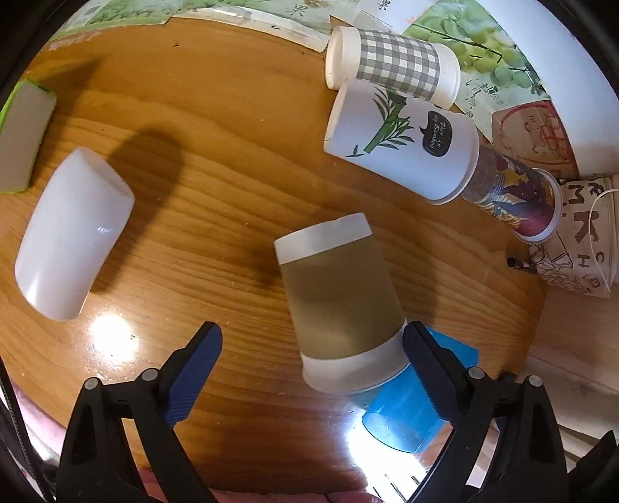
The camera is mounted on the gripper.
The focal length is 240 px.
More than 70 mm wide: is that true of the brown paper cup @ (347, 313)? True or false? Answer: False.
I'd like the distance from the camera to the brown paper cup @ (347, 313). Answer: 108 mm.
